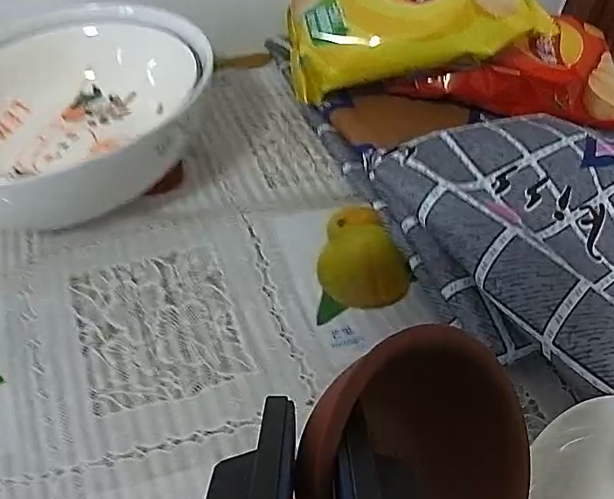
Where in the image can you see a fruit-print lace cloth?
(151,316)

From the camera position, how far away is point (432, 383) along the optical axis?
0.130m

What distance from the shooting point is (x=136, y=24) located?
335mm

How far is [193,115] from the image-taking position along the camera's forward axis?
27.0 cm

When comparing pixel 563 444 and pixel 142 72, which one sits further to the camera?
pixel 142 72

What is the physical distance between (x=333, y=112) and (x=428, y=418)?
0.269 meters

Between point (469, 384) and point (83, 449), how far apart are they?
168mm

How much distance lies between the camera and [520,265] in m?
0.225

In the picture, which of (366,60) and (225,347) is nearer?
(225,347)

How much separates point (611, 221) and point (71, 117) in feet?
1.174

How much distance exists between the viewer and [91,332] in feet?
0.797

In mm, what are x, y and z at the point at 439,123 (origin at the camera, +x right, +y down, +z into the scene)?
(96, -91, 375)

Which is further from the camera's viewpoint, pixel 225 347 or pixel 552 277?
pixel 225 347

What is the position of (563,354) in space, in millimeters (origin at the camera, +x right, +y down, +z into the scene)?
(108, 43, 206)

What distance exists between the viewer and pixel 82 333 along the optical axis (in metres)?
0.242

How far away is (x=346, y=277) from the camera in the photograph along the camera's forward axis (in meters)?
0.282

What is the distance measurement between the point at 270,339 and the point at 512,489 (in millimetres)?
154

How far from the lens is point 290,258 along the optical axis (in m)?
0.284
